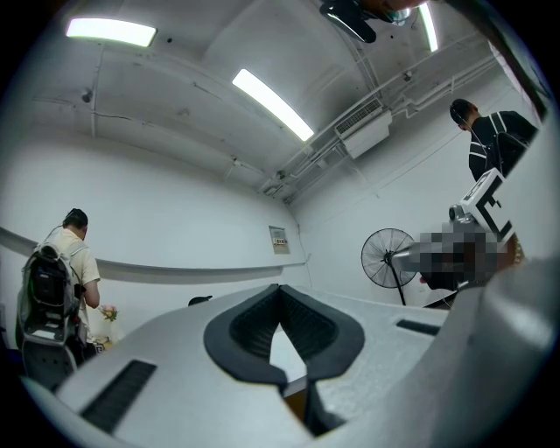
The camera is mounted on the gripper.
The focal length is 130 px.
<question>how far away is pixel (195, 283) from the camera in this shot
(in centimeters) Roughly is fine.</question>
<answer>It's about 130 cm away.</answer>
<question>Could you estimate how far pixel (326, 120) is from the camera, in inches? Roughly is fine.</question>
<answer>Approximately 79 in.</answer>
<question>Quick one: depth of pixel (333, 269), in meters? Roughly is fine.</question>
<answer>Around 2.39 m.</answer>
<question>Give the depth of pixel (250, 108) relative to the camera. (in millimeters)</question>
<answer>Roughly 1479 mm.</answer>
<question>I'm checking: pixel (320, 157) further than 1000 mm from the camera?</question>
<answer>yes</answer>
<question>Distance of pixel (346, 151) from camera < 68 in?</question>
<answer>no</answer>
